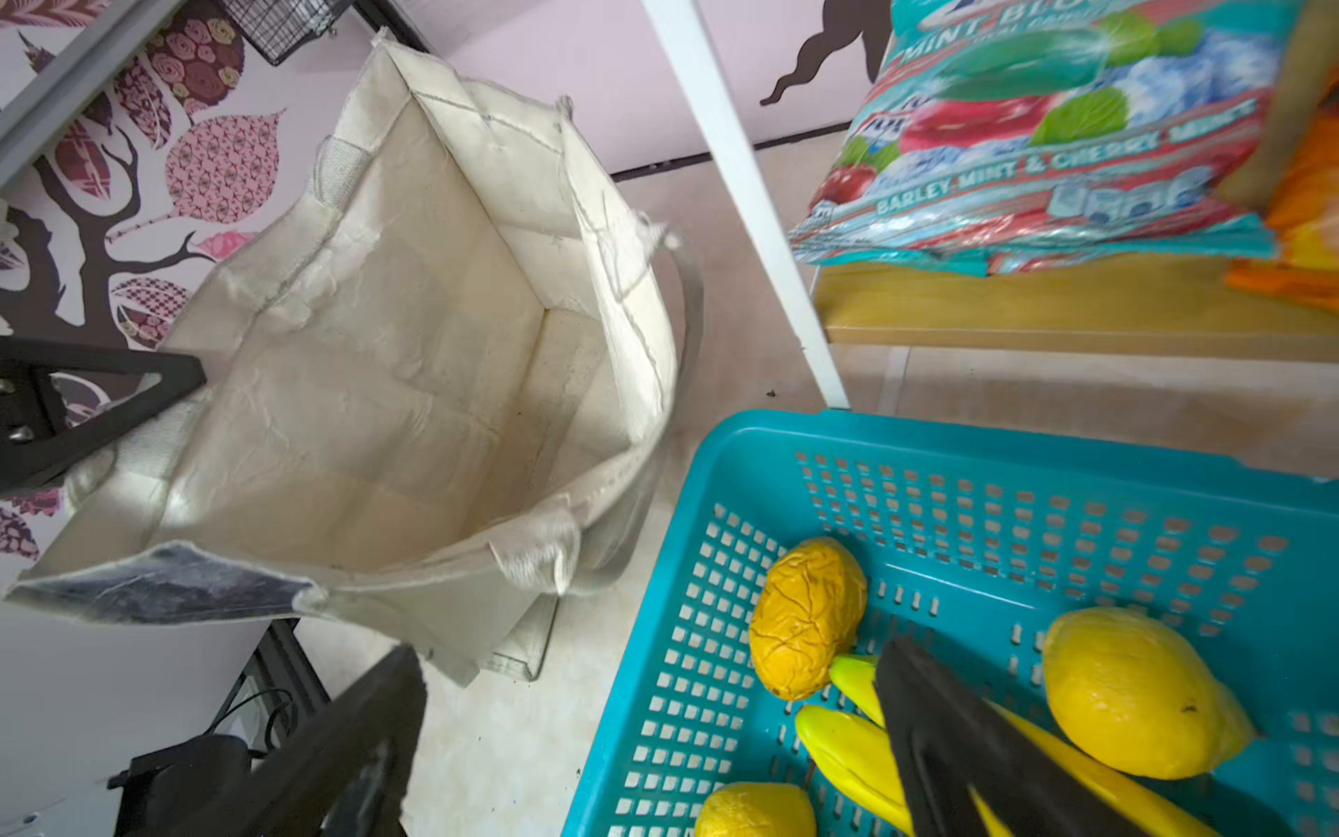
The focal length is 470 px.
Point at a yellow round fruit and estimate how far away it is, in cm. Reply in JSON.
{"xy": [1141, 704], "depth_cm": 17.0}
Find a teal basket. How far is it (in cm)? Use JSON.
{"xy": [997, 530], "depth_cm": 21.5}
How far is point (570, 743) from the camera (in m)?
0.34
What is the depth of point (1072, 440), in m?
0.18
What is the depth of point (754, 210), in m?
0.15
